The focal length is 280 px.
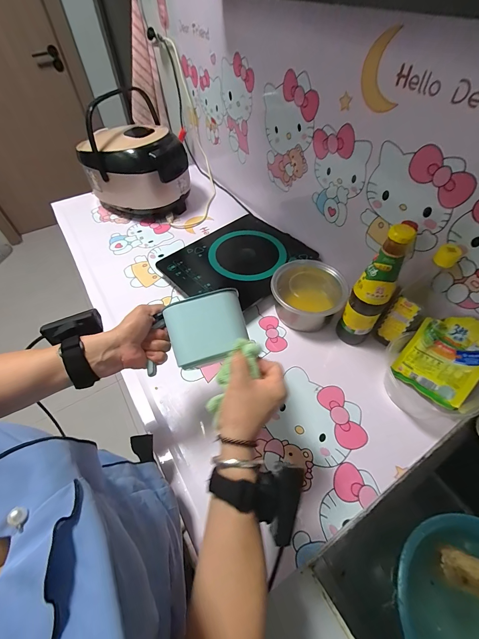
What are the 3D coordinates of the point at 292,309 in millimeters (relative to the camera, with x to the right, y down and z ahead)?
(112, -21, 592)

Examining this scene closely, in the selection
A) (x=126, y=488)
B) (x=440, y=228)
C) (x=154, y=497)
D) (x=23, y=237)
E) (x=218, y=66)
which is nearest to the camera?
(x=126, y=488)

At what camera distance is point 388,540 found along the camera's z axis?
0.563 m

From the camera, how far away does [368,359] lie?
58.8 centimetres

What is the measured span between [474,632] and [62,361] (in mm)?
735

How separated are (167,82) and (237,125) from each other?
0.476 meters

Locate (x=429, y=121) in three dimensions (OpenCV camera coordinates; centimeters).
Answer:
(28.7, -29.9, 42.6)

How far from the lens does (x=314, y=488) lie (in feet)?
1.471

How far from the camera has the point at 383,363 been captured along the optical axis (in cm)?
57.7

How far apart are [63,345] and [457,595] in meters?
0.729

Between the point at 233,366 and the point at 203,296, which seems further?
the point at 203,296

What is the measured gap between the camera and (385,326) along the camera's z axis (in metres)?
0.591

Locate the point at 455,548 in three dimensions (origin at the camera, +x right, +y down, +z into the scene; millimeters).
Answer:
(378, 401, 493)

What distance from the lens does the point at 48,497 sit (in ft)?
0.565

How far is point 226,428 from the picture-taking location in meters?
0.304

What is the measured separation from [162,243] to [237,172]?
0.610m

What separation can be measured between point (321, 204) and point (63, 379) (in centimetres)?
62.7

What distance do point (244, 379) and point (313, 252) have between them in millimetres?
540

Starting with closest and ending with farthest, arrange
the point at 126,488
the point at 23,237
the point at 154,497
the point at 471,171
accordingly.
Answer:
the point at 126,488 < the point at 154,497 < the point at 471,171 < the point at 23,237

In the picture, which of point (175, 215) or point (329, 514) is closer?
point (329, 514)

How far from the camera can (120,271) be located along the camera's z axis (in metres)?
0.757

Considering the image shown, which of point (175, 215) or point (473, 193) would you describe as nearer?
point (473, 193)

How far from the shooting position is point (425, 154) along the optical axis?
1.472 ft
